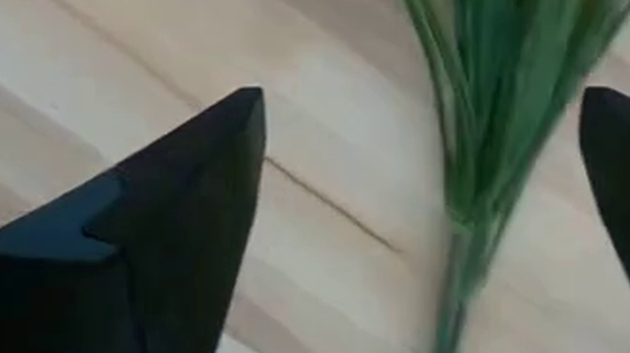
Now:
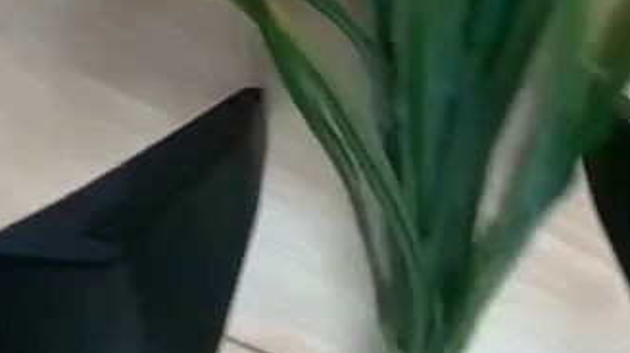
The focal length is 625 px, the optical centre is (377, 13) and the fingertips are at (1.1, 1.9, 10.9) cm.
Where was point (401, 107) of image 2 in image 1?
[468, 19]
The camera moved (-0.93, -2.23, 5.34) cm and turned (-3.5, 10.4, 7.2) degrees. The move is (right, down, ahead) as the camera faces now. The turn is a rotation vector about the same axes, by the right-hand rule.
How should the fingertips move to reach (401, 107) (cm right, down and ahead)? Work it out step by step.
In image 1: (468, 19)
Lens distortion: small
With the camera's turn undone = (468, 19) rotated by (3.5, -10.4, -7.2) degrees = (352, -23)
Shift in y = -23 - 107 = -130 px
Pixels from centre = -23 - 13 = -36 px
Depth = (focal length × move down - pixels from centre × move ahead) / shift = (625 × (-2.23) - (-36) × 5.34) / (-130) = (-1393.75 - (-192.24)) / (-130) = -1201.51 / (-130) = 9.2 cm
Right of the camera = (x - centre x) × depth / focal length = (401 - 377) × 9.2 / 625 = 0.4 cm
Down from the camera = (y - centre y) × depth / focal length = (107 - 13) × 9.2 / 625 = 1.4 cm
Offset = (right, down, depth) - fingertips = (0.4, 1.4, 9.2) - (1.1, 1.9, 10.9) = (-0.7, -0.5, -1.7) cm
Between the fingers? maybe
